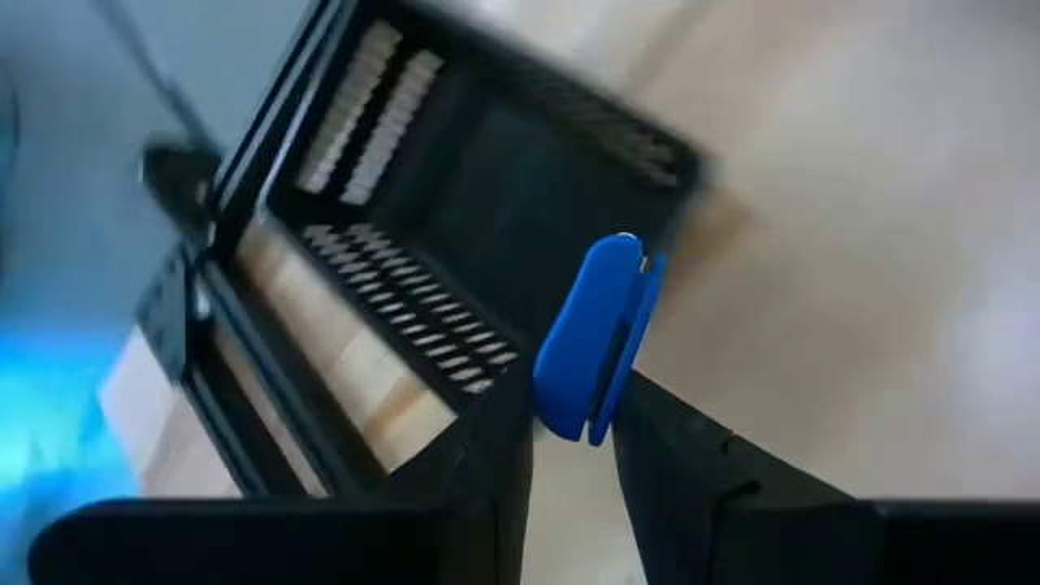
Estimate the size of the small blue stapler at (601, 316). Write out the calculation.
Physical size ≈ 3.9 cm
Edges: (557, 434), (633, 235)
Size in the image = √((633 − 557)² + (434 − 235)²) = 213 px
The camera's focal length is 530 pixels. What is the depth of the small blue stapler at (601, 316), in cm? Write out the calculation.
Distance = focal length × physical size ÷ size in the image = 530 × 3.9 ÷ 213 = 9.7 cm
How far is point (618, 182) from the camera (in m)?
0.21
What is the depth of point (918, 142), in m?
0.17
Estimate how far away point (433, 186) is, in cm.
24.8
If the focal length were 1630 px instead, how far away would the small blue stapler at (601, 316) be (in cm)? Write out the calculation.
Distance = focal length × physical size ÷ size in the image = 1630 × 3.9 ÷ 213 = 29.8 cm
